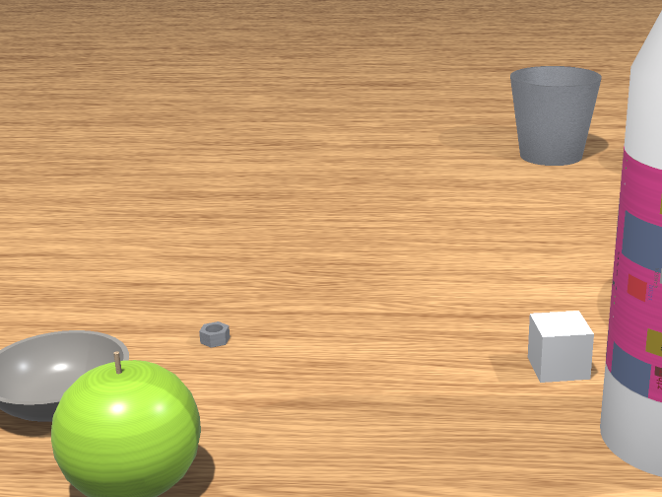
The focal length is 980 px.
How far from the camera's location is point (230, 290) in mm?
667

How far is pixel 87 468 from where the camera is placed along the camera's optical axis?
0.429 metres

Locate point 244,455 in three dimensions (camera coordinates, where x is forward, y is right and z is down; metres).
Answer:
(0.491, -0.043, 0.103)

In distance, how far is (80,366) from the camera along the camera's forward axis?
0.564m

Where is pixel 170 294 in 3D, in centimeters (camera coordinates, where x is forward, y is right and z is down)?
(66.5, -10.8, 3.1)

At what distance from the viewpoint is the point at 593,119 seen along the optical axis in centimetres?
101.6

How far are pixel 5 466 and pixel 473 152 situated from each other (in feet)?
1.855

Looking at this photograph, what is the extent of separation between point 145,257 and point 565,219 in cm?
32.4

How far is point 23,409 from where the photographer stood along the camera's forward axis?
1.644 feet

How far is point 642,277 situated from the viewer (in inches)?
17.10

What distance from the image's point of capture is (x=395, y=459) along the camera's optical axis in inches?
19.00

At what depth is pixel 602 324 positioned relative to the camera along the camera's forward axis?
602mm

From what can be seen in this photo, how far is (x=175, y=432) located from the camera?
0.437m

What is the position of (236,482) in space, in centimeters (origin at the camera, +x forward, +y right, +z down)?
(47.0, -4.5, 11.2)
